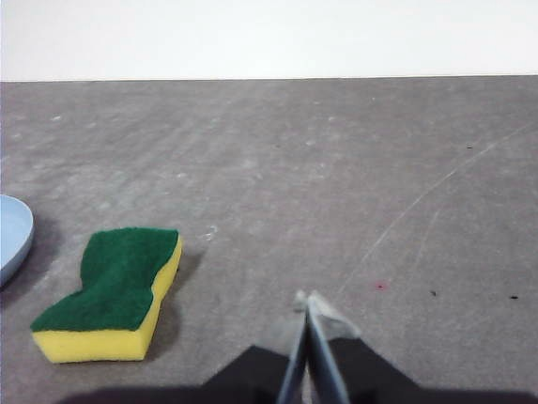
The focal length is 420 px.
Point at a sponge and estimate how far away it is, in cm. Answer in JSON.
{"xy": [105, 321], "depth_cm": 25.2}
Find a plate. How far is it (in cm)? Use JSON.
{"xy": [15, 213], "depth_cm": 38.4}
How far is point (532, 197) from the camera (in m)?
0.394
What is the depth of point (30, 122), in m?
0.644
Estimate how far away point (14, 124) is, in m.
0.644
